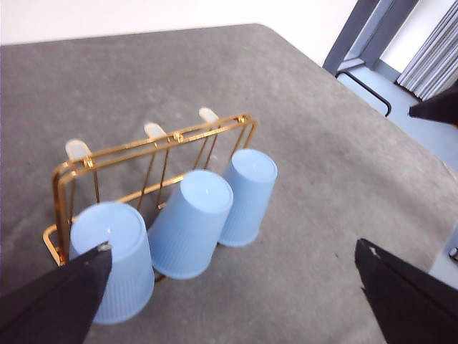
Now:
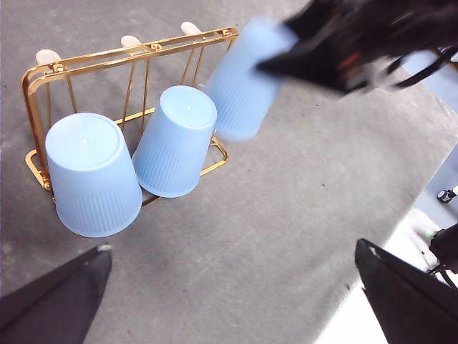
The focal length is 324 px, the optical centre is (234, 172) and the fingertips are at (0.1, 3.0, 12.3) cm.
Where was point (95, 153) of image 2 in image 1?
[117, 244]
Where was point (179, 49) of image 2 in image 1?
[200, 138]
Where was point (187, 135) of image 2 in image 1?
[204, 219]
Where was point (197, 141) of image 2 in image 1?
[213, 223]
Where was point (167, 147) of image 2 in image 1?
[185, 230]
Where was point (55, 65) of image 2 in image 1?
[85, 160]
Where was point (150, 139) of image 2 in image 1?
[169, 221]
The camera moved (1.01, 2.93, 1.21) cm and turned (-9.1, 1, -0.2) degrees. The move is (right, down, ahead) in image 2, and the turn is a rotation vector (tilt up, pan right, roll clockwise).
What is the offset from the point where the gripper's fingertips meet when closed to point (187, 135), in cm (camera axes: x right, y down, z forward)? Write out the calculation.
In image 1: (204, 219)
Lens distortion: small
With the camera's turn undone = (204, 219) rotated by (9.1, -1, 0.2) degrees = (199, 167)
Shift in y = 167 - 135 = 32 px
Pixels from centre = 167 - 172 = -5 px
Depth = (focal length * move down - pixels from centre * move ahead) / shift = (324 * 2.93 - (-5) * 1.21) / 32 = (949.32 - (-6.05)) / 32 = 955.37 / 32 = 29.9 cm
Right of the camera = (x - centre x) * depth / focal length = (187 - 234) * 29.9 / 324 = -4.3 cm
Down from the camera = (y - centre y) * depth / focal length = (135 - 172) * 29.9 / 324 = -3.4 cm
From the fingertips = (right, down, depth) - fingertips = (-4.3, -3.4, 29.9) - (0.1, 3.0, 12.3) = (-4.4, -6.4, 17.6) cm
Between the fingers? no
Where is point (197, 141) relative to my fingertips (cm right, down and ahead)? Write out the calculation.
In image 1: (213, 223)
Lens distortion: small
With the camera's turn undone = (213, 223) rotated by (9.1, -1, 0.2) degrees = (208, 171)
Shift in y = 171 - 141 = 30 px
Pixels from centre = 171 - 172 = -1 px
Depth = (focal length * move down - pixels from centre * move ahead) / shift = (324 * 2.93 - (-1) * 1.21) / 30 = (949.32 - (-1.21)) / 30 = 950.53 / 30 = 31.7 cm
Right of the camera = (x - centre x) * depth / focal length = (197 - 234) * 31.7 / 324 = -3.6 cm
Down from the camera = (y - centre y) * depth / focal length = (141 - 172) * 31.7 / 324 = -3.0 cm
From the fingertips = (right, down, depth) - fingertips = (-3.6, -3.0, 31.7) - (0.1, 3.0, 12.3) = (-3.7, -6.0, 19.4) cm
Between the fingers? no
